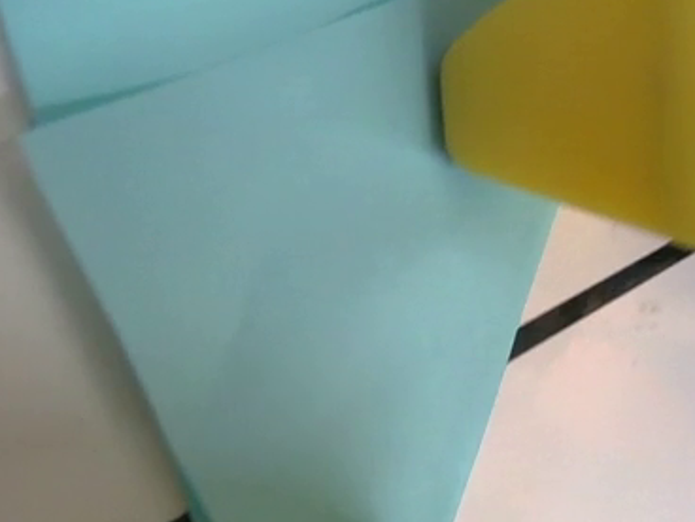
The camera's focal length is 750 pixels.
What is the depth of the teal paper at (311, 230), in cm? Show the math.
Actual span ≈ 6.4 cm
Endpoints: (230, 62), (452, 519)
Apparent span = √((452 - 230)² + (519 - 62)²) = 508 px
Distance = focal length · actual span / apparent span = 750 · 6.4 / 508 = 9.4 cm
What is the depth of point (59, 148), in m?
0.072
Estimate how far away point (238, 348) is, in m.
0.083
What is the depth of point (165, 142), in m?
0.077
